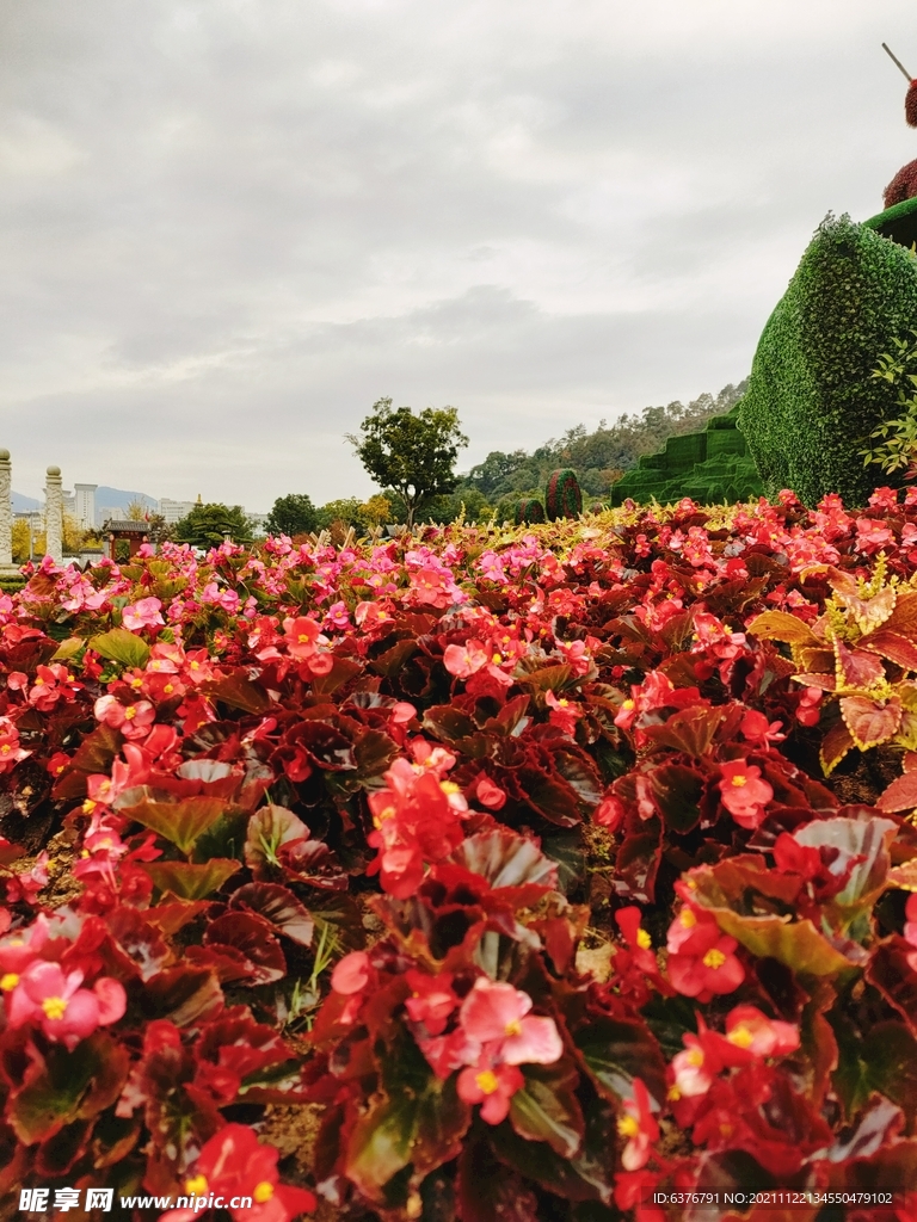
The actual distance between the green leaf at (768, 925) and the pink begonia flower at (63, 1003) is close to 33.0 cm.
The point at (774, 931) and the red leaf at (276, 909) are 24.6 cm apart.
From where the picture was taken, the pink begonia flower at (63, 1003) is about 43.9 cm away.
The z-distance from the camera to the green leaf at (768, 925) is 43.7 cm.
The photo places the red leaf at (276, 909) at a depth of 48.7 cm.
The distance from the camera to the point at (774, 931) is 43.9 cm.
The photo places the point at (634, 658) at a depth of 64.6 cm.
Measured from the camera, the point at (493, 863) is 46.4 cm away.
